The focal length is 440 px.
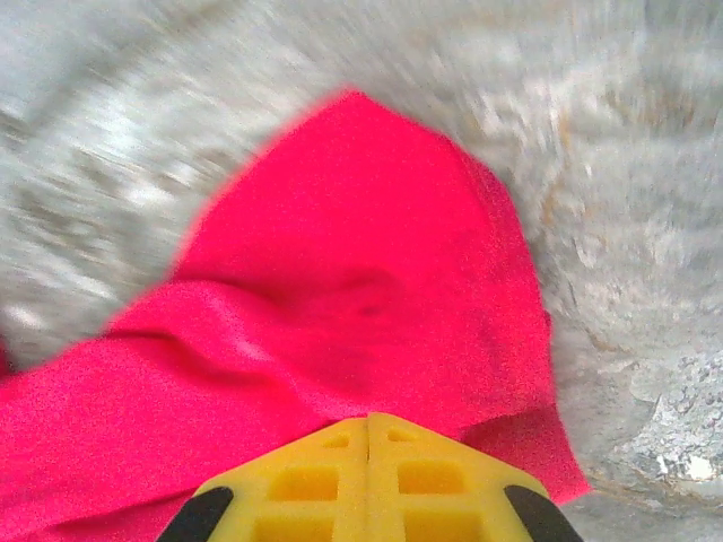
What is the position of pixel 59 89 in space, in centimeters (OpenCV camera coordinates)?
(-18.4, -11.0, 26.5)

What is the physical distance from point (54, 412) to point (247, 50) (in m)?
0.244

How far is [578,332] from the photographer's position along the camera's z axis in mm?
193

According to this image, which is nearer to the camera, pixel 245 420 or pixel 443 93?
pixel 443 93

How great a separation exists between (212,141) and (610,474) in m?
0.257

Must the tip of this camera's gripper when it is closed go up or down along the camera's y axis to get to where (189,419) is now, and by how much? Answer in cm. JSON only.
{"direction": "down", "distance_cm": 4.5}

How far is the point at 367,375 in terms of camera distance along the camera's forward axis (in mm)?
187

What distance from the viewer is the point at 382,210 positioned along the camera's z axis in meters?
0.202

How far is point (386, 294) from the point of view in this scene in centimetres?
20.4

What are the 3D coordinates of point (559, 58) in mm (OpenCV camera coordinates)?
(78, -85, 174)

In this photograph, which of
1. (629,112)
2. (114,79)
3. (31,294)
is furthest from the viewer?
(31,294)

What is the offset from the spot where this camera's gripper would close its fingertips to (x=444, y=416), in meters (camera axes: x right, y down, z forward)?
(0.033, 0.025, 0.090)

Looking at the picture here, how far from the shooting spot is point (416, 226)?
0.199 m

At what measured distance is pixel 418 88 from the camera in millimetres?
195

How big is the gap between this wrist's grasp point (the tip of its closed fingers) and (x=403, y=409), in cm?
9.0

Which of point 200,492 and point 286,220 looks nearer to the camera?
point 200,492

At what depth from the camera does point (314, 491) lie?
7.3 cm

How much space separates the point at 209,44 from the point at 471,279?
6.98 inches

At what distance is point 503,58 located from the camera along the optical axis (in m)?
0.181

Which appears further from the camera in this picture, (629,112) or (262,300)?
(262,300)

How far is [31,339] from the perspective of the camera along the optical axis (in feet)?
1.061

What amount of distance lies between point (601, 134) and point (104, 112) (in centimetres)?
26.4

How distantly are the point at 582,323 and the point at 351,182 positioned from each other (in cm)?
12.0

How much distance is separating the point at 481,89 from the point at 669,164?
79 millimetres

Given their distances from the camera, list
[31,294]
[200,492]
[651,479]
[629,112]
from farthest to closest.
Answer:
[31,294], [651,479], [629,112], [200,492]

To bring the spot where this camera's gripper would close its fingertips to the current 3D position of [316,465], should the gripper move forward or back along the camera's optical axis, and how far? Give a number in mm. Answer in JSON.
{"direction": "back", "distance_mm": 22}

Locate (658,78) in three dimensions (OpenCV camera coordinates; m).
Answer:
(0.111, -0.073, 0.165)
